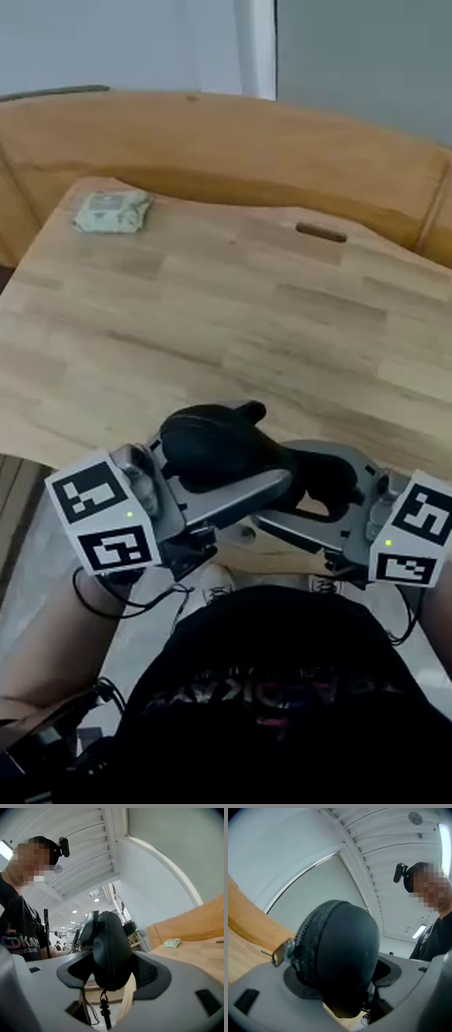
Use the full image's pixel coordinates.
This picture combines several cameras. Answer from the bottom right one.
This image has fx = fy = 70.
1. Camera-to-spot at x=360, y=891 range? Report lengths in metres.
1.5m
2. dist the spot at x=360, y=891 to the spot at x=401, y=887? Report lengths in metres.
1.0m
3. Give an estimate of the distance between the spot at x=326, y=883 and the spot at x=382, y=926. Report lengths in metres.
2.9m
